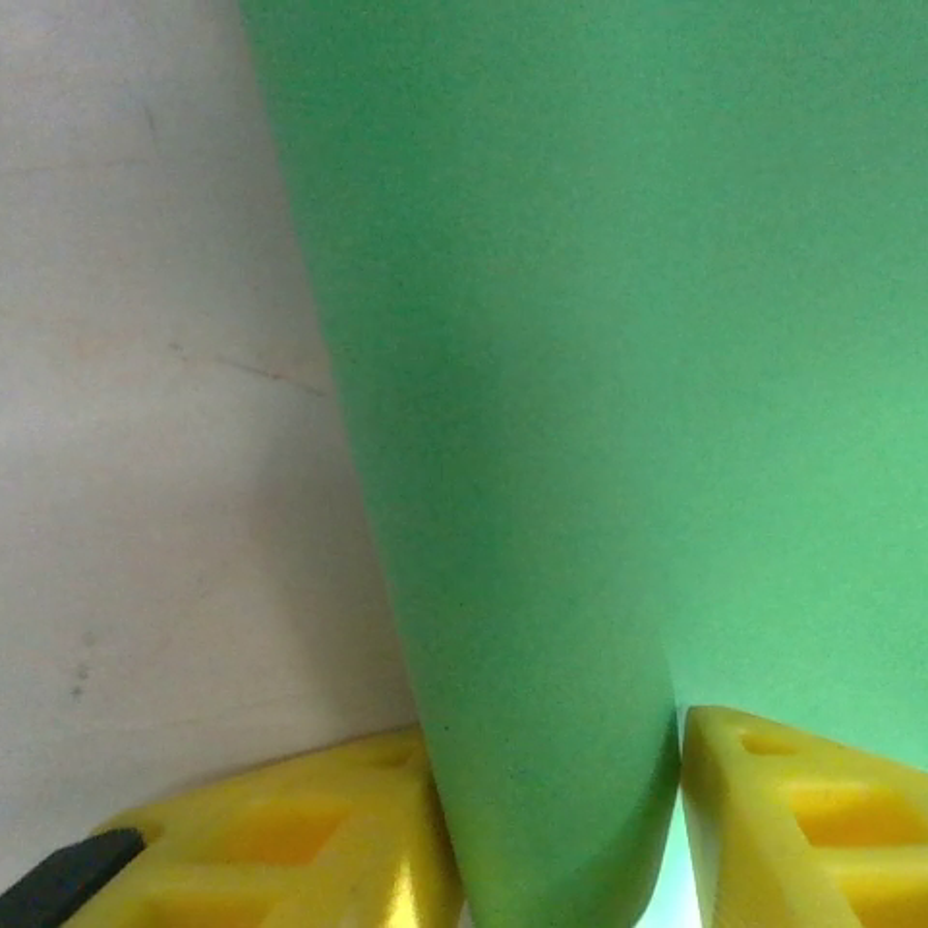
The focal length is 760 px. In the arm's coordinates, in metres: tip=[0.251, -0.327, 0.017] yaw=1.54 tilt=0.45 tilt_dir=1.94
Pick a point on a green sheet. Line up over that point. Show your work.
Green sheet: pixel (658, 261)
Spot straight below the gripper: (562, 745)
Offset right in the picture ≈ 0.009 m
Offset up in the picture ≈ 0.057 m
Picture right, in the arm's axes = (cos(yaw), sin(yaw)) = (cos(1.54), sin(1.54)) = (0.031, 1.000)
Picture up, in the arm's axes = (-sin(yaw), cos(yaw)) = (-1.000, 0.031)
Move = offset right · picture right + offset up · picture up = 0.009 · (0.031, 1.000) + 0.057 · (-1.000, 0.031) = (-0.057, 0.011) m
Goal = tip + move = (0.251, -0.327) + (-0.057, 0.011) = (0.194, -0.316) m
Distance to move = √((-0.057)² + 0.011²) = 0.058 m
Lined up before moving (within 0.02 m)? 0.058 ≥ 0.02, so no
